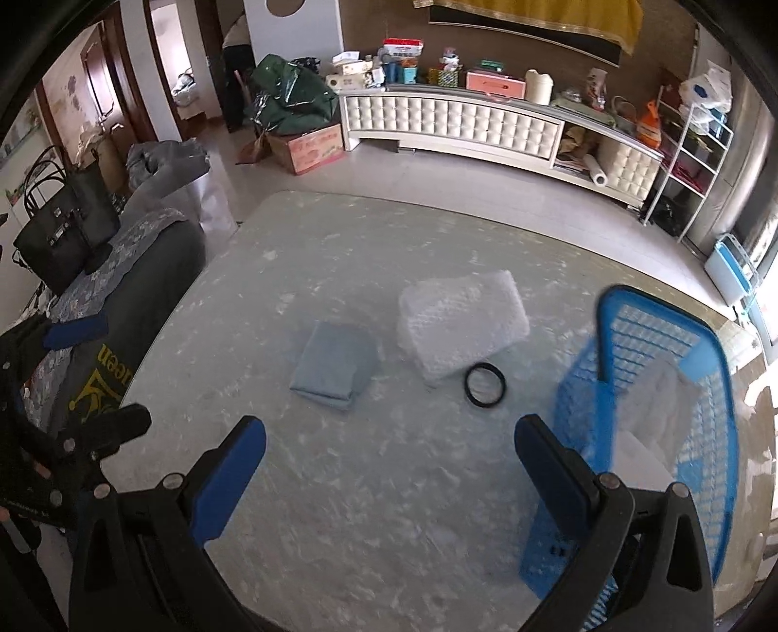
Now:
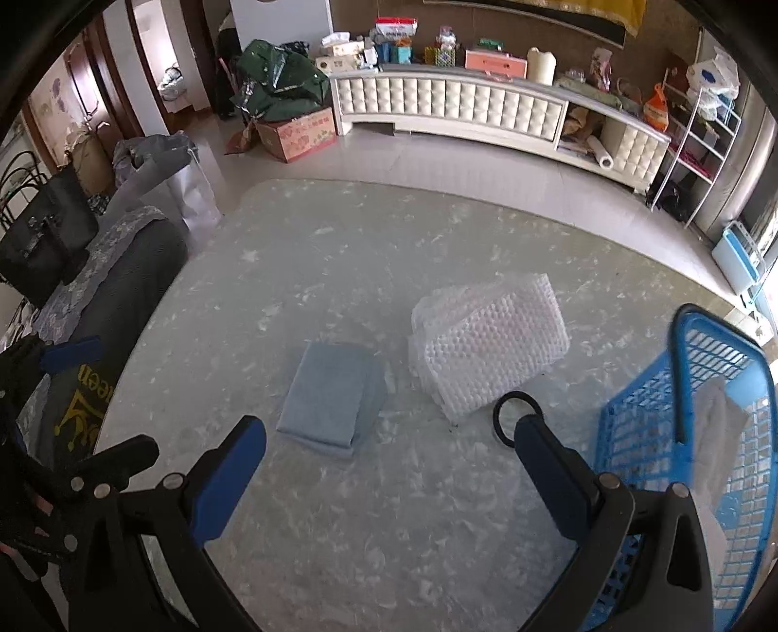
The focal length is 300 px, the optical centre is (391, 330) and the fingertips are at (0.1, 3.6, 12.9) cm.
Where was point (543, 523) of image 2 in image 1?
[509, 476]
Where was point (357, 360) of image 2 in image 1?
[356, 336]
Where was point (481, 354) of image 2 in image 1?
[453, 329]
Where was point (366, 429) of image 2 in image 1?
[360, 388]
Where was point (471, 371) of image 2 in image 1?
[445, 342]
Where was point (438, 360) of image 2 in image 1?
[419, 333]
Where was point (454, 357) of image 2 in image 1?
[431, 331]
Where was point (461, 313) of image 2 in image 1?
[437, 297]
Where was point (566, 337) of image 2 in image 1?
[526, 320]
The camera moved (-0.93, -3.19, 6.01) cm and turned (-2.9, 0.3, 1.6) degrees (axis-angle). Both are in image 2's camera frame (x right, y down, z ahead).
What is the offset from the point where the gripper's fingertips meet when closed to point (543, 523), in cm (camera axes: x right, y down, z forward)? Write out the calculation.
In image 1: (509, 476)
Lens distortion: too large to triangulate
Depth by eye ≈ 16.3 cm
Right of the camera ≈ 11.0 cm
Down from the camera ≈ 14.0 cm
Offset = (right, down, depth) − fingertips = (11.0, 14.0, 16.3) − (0.1, 3.6, 12.9) = (10.9, 10.4, 3.4) cm
Between the fingers? no
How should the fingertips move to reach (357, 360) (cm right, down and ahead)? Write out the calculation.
In image 1: (356, 336)
Lens distortion: small
With the camera's turn undone = (356, 336) rotated by (2.9, -0.3, -1.6) degrees = (354, 322)
Disparity in y = 322 − 360 = -38 px
Pixels from centre = 322 − 330 = -8 px
Depth = (focal length × move down − pixels from centre × move ahead) ÷ disparity = (300 × (-3.19) − (-8) × 6.01) ÷ (-38) = (-957 − (-48.08)) ÷ (-38) = -908.92 ÷ (-38) = 23.9 cm
Right of the camera = (x − centre x) × depth ÷ focal length = (357 − 391) × 23.9 ÷ 300 = -2.7 cm
Down from the camera = (y − centre y) × depth ÷ focal length = (360 − 330) × 23.9 ÷ 300 = 2.4 cm
Offset = (right, down, depth) − fingertips = (-2.7, 2.4, 23.9) − (0.1, 3.6, 12.9) = (-2.8, -1.2, 11.0) cm
Between the fingers? no
